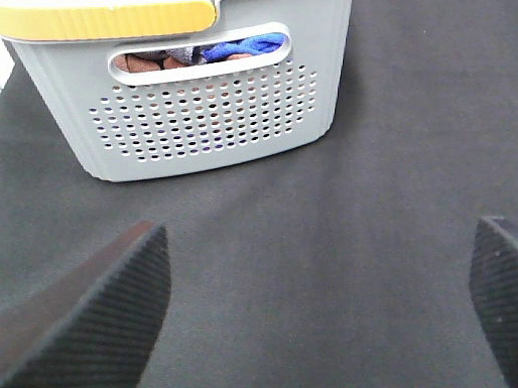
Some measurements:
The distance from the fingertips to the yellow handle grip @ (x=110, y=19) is 0.23 metres.
